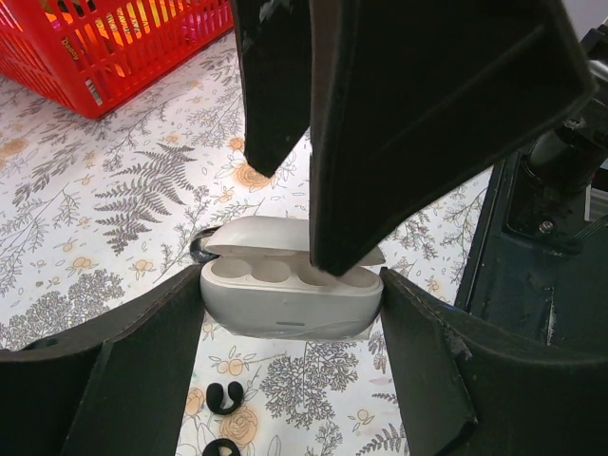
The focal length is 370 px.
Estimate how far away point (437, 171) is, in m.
0.096
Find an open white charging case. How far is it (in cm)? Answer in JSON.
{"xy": [290, 294], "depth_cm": 12.6}
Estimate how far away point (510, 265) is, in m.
0.342
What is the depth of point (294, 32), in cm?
14.8
